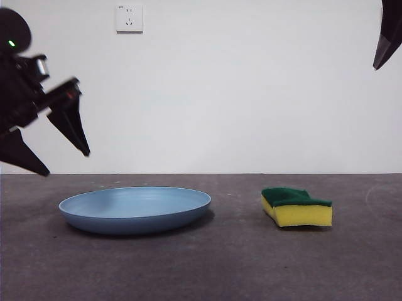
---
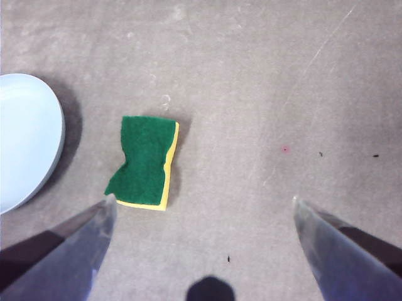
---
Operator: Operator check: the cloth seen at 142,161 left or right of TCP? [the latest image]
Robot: left
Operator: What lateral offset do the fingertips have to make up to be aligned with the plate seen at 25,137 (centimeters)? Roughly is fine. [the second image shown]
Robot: 25 centimeters to the left
